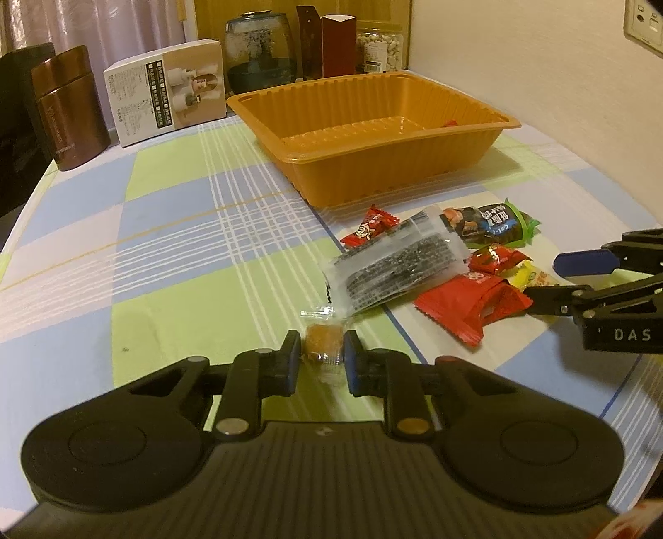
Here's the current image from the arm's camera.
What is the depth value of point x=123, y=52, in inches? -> 34.8
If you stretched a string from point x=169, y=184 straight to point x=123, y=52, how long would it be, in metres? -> 1.220
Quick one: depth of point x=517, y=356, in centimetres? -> 15.7
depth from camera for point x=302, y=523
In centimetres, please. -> 3.5
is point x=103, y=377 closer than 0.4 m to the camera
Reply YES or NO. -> YES
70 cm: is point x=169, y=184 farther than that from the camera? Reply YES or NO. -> NO
